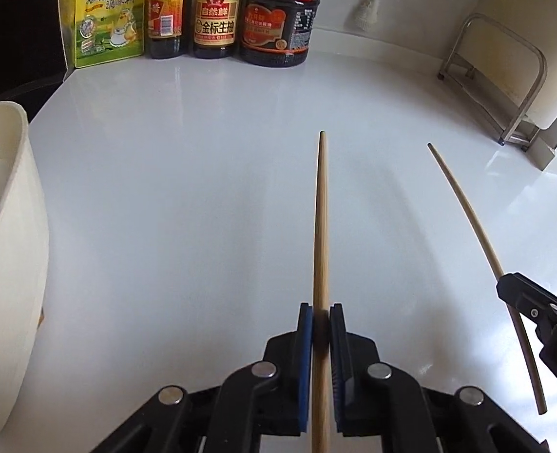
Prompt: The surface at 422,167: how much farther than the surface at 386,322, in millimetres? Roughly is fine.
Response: It's 103 mm farther away.

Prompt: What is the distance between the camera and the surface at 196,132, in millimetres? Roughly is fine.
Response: 263 mm.

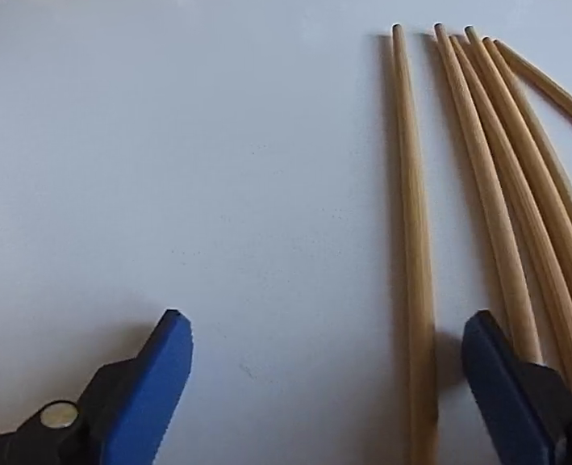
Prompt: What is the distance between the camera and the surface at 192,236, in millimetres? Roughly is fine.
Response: 145 mm.

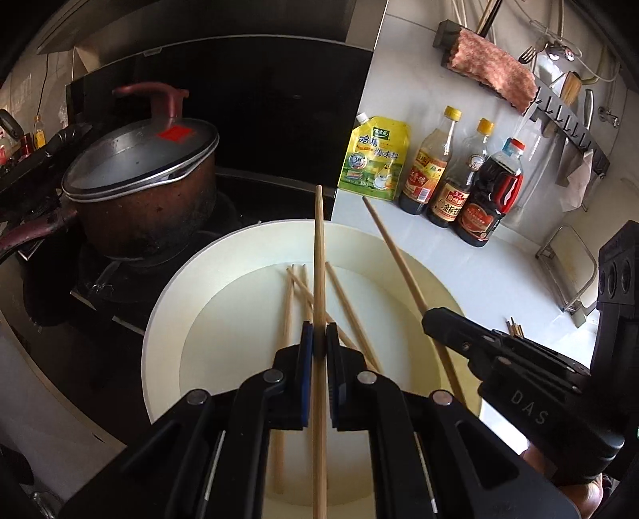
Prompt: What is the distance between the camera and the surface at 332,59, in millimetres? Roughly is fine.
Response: 289 mm.

